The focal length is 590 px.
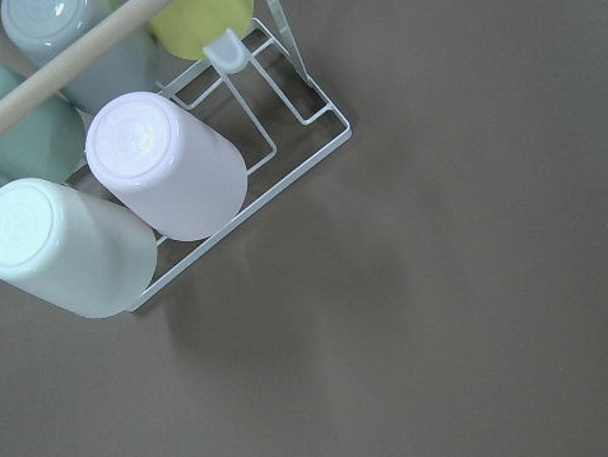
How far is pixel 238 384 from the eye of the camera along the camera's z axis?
43.9cm

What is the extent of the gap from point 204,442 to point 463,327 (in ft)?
0.678

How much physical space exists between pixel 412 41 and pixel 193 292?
26.6 centimetres

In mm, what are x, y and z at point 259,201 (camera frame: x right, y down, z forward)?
(-34, -21, 463)

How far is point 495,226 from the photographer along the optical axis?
43.3 cm

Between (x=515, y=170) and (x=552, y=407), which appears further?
(x=515, y=170)

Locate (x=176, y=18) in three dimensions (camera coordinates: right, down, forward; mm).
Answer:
(-80, -132, 386)

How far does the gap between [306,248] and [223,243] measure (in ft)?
0.217

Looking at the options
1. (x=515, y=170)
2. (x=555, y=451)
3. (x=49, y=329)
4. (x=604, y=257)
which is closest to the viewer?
(x=555, y=451)

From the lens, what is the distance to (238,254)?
18.28 inches

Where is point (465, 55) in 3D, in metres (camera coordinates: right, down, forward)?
(0.128, -0.137, 0.470)

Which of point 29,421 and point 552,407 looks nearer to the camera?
point 552,407

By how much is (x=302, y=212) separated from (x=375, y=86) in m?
0.118

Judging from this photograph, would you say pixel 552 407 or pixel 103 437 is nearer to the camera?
pixel 552 407

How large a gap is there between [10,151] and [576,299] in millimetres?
384

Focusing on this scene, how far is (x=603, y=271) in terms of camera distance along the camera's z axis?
41.1cm

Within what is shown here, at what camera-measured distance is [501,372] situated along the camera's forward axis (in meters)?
0.407

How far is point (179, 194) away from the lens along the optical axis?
331 mm

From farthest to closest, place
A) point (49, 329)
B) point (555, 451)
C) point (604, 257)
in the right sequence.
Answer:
1. point (49, 329)
2. point (604, 257)
3. point (555, 451)

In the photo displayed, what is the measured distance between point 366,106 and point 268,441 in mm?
267

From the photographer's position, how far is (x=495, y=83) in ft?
1.509

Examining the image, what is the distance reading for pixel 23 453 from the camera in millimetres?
455

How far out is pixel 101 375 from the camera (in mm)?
460
